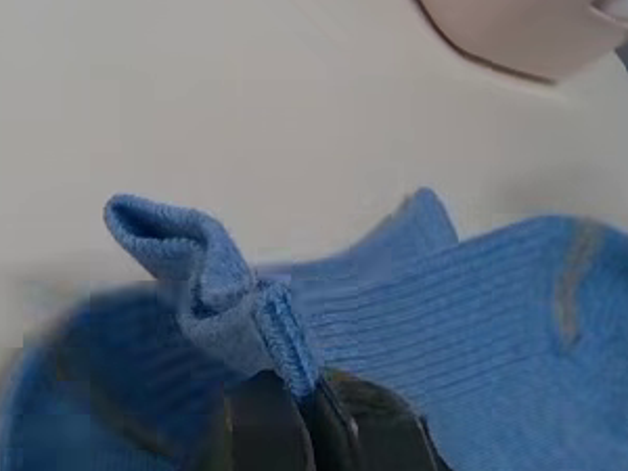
Which object, the surface at 536,285 or the surface at 210,457, has more distance to the camera?
=> surface at 536,285
the depth at the surface at 423,15 in mm?
=> 432
How far apart, point to point, are the surface at 78,409 and the surface at 536,285 in mm?
=> 136
How much distance separates the camera from the surface at 566,93 in mm?
=> 535
Compute the depth of the surface at 78,409 in camera coordinates. I need it in mm.
=> 135
